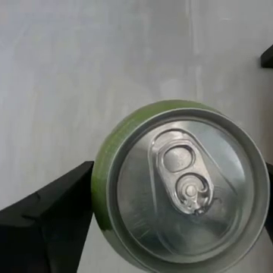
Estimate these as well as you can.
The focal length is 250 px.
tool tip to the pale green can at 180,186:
0.024 meters
